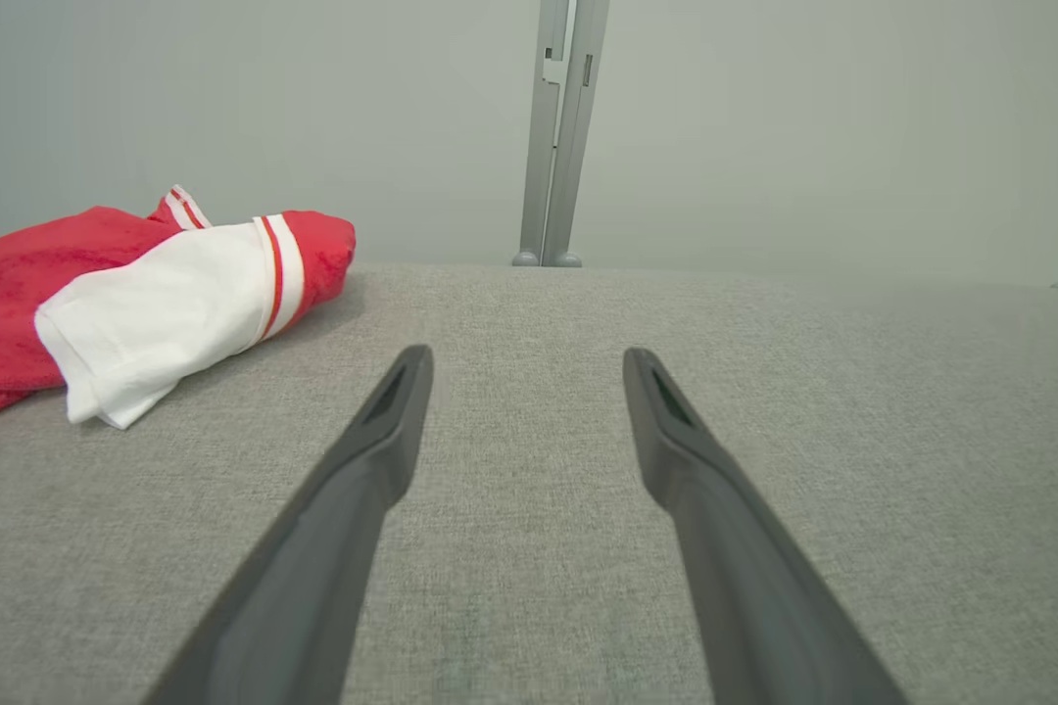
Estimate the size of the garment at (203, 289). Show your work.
True size ≈ 15.7 cm
Edges: (64, 376), (324, 215)
Size in pixels = √((324 - 64)² + (376 - 215)²) = 306 px
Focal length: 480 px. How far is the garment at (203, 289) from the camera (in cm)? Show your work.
Distance from the camera = focal length × true size / size in pixels = 480 × 15.7 / 306 = 24.6 cm
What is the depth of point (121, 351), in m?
0.223
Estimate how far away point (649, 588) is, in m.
0.169
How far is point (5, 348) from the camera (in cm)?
22.0
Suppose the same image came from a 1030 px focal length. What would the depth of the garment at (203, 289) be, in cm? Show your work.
Distance from the camera = focal length × true size / size in pixels = 1030 × 15.7 / 306 = 52.8 cm
